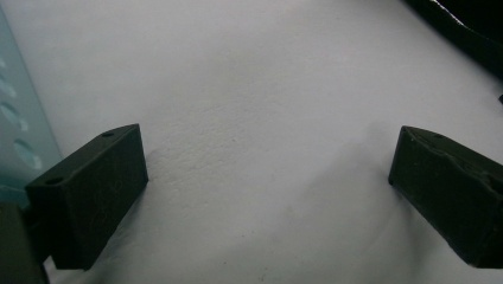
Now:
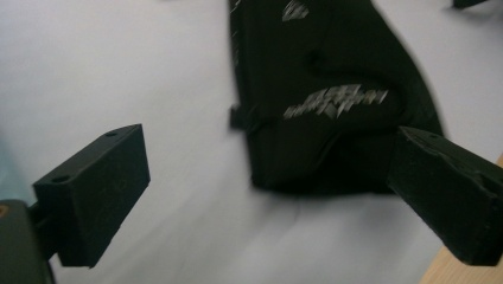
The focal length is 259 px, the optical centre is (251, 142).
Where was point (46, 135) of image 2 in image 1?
[85, 84]
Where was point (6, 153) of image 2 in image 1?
[36, 102]
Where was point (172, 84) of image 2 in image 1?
[244, 29]
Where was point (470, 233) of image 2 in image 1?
on the gripper
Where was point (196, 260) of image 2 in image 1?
[282, 272]
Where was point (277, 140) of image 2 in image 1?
moved
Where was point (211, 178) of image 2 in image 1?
[300, 154]
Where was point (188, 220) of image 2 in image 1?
[269, 212]
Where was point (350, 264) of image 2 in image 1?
out of view
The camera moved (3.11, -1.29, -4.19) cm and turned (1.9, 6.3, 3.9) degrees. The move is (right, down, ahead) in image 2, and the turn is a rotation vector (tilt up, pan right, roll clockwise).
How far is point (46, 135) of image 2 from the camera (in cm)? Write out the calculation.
Same point in image 1: (85, 84)
Lens distortion: small
Corrected for the turn = (85, 84) rotated by (-1.9, -6.3, -3.9) degrees = (39, 102)
Disparity in y = 102 − 135 = -33 px
Pixels from centre = 102 − 142 = -40 px
Depth = (focal length × move down − pixels from centre × move ahead) / disparity = (259 × (-1.29) − (-40) × (-4.19)) / (-33) = (-334.11 − 167.6) / (-33) = -501.71 / (-33) = 15.2 cm
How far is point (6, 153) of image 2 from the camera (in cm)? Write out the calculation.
Same point in image 1: (36, 102)
Lens distortion: small
Corrected for the turn = (36, 102) rotated by (-1.9, -6.3, -3.9) degrees = (-18, 124)
Disparity in y = 124 − 153 = -29 px
Pixels from centre = 124 − 142 = -18 px
Depth = (focal length × move down − pixels from centre × move ahead) / disparity = (259 × (-1.29) − (-18) × (-4.19)) / (-29) = (-334.11 − 75.42) / (-29) = -409.53 / (-29) = 14.1 cm
